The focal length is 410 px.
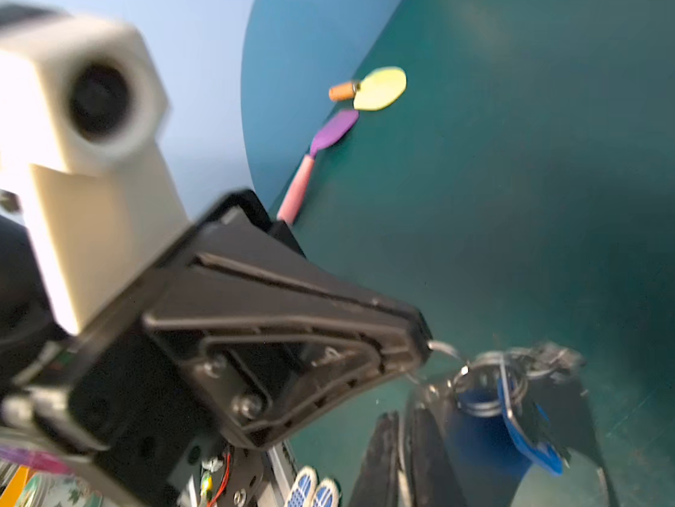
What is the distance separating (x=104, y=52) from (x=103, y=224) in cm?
4.6

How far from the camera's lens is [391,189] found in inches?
18.99

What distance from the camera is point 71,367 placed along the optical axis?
121mm

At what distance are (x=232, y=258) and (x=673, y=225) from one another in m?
0.266

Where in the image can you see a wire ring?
(447, 349)

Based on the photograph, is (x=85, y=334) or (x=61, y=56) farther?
(x=85, y=334)

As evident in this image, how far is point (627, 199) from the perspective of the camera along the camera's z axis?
259mm

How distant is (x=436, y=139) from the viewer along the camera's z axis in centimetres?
45.4

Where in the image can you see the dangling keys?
[529,433]

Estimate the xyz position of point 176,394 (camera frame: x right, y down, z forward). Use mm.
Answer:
(-48, 39, 142)

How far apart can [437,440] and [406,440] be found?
0.075 ft

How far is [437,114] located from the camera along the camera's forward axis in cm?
47.2

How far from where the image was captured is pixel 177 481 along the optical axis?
14.6 centimetres

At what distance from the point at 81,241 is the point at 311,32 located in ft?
2.233

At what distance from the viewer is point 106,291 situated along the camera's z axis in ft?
0.438

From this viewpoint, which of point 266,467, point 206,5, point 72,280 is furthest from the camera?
point 206,5

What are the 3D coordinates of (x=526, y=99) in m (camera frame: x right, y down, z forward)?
(0.190, -0.145, 0.369)

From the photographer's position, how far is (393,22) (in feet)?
2.238

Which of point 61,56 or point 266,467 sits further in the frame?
point 266,467
